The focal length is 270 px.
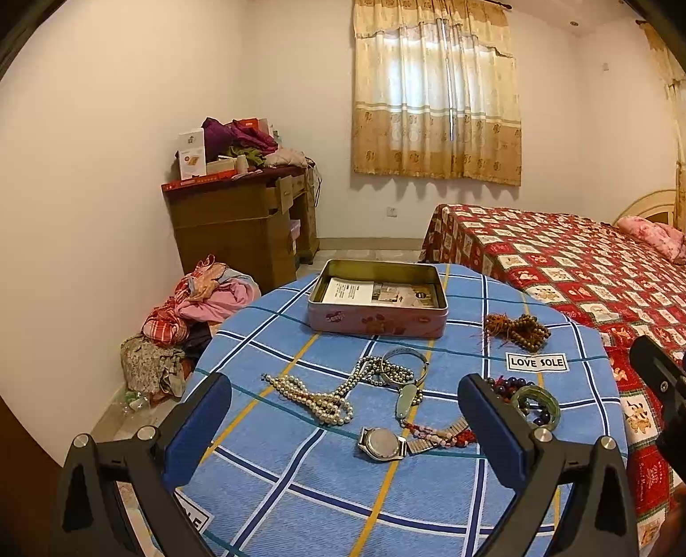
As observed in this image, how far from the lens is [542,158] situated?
6.030 ft

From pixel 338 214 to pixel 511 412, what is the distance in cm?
239.0

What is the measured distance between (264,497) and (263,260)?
122.1 cm

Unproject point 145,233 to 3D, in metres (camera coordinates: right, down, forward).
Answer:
(-0.939, -0.232, 1.041)

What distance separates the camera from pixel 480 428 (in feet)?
0.257

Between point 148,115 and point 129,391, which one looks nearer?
point 129,391

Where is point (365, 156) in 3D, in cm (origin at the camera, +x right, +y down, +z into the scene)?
(18.5, -100.1, 207.0)

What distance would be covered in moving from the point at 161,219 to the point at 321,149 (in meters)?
1.447

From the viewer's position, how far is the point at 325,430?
23.5cm

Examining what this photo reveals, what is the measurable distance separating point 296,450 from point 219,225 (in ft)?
4.104

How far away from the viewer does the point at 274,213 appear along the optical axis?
127.6cm

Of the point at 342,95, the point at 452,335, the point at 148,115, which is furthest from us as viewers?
the point at 342,95

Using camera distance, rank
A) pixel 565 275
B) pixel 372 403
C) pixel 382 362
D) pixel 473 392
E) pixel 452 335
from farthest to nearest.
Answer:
pixel 565 275, pixel 452 335, pixel 382 362, pixel 372 403, pixel 473 392

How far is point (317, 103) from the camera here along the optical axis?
1.940 meters

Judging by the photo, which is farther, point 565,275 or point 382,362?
point 565,275

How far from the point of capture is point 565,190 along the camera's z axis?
190.6cm

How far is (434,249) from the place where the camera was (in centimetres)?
152.6

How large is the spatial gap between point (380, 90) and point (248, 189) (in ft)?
4.871

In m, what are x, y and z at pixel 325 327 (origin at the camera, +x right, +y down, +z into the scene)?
(-0.026, 0.071, 0.386)

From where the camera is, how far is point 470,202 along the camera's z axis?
2186 mm

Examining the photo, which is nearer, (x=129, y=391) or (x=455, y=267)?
(x=455, y=267)

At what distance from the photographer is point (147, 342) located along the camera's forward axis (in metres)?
0.926

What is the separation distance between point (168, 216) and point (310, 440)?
4.677ft
